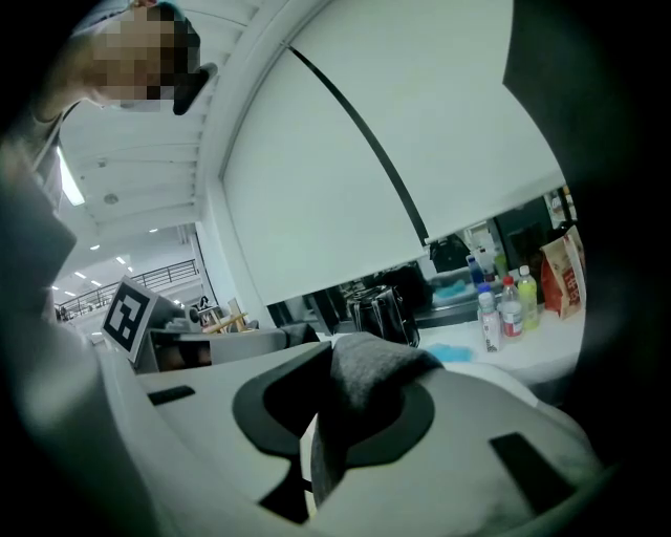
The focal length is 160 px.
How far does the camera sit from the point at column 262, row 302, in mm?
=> 1658 millimeters.
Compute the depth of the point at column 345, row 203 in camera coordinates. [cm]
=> 67.6 centimeters.
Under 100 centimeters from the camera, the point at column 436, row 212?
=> Yes.
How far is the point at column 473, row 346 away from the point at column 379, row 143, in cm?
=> 81.1 centimeters.
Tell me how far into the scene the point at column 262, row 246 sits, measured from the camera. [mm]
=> 1287 millimeters.
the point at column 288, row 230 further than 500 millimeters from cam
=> Yes.
